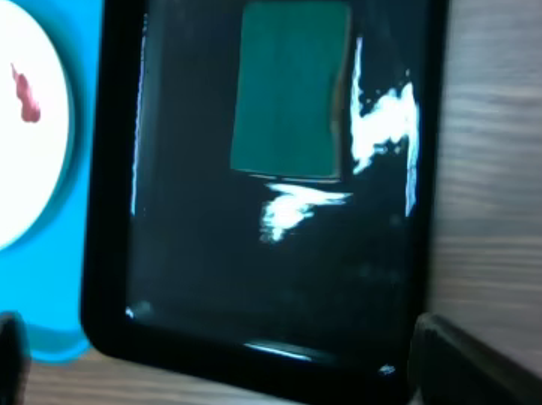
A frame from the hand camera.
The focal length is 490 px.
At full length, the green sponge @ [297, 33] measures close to 9.3 cm.
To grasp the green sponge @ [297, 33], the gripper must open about 5.6 cm.
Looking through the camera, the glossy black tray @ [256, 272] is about 29.2 cm away.
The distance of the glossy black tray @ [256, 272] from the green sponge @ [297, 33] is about 14.0 cm.
